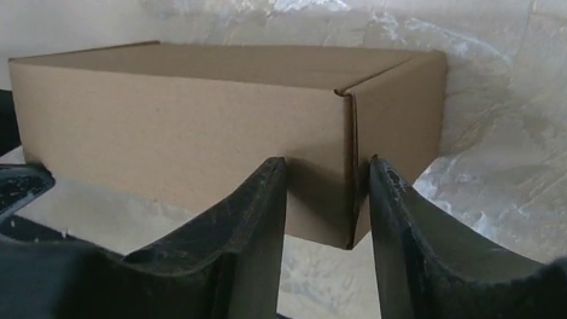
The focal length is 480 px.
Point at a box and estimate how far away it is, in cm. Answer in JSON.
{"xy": [165, 122], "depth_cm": 17.2}
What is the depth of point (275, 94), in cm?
14.5
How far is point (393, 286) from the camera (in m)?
0.089
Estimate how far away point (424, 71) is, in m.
0.186
